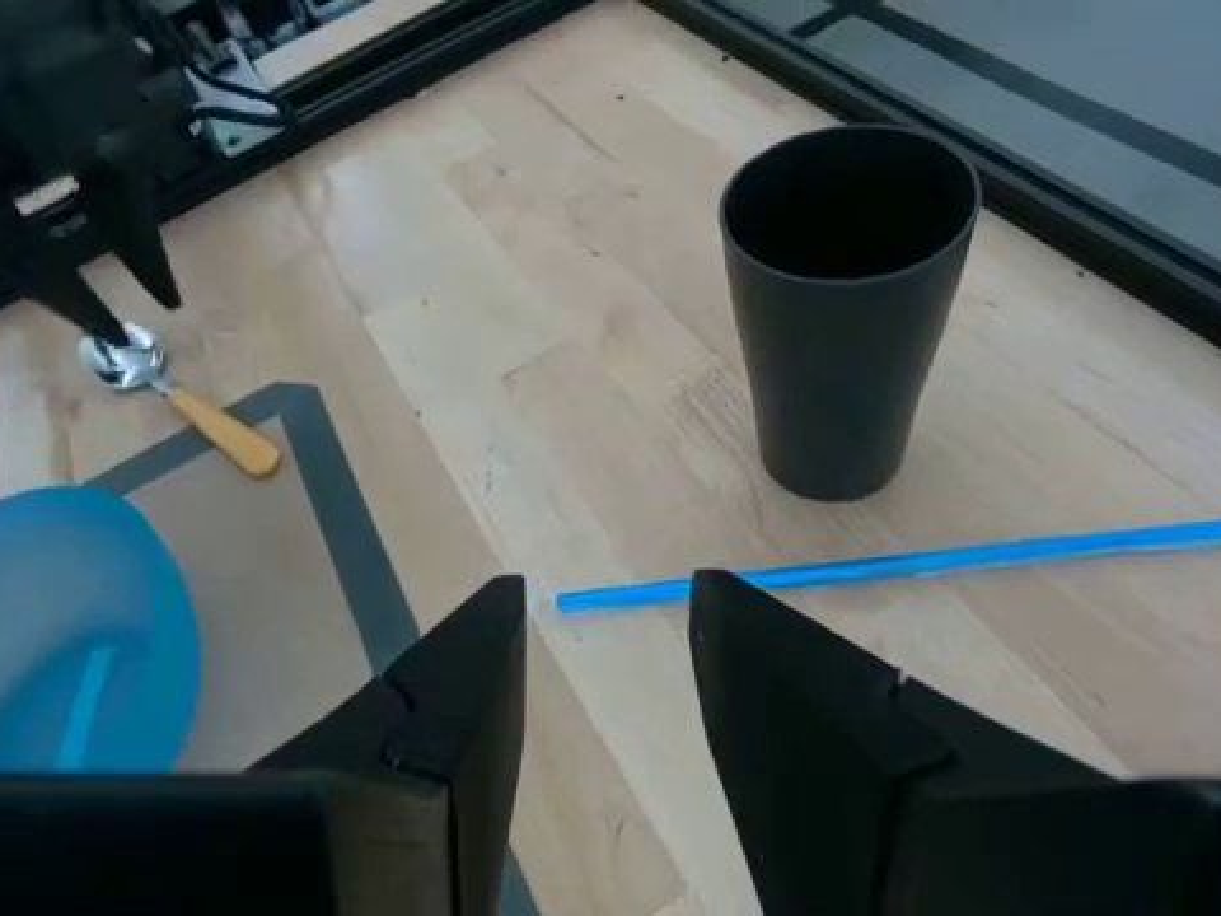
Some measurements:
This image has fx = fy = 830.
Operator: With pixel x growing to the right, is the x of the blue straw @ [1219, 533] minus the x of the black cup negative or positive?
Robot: positive
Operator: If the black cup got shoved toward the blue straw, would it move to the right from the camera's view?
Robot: yes
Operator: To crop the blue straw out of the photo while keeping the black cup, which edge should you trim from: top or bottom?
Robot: bottom
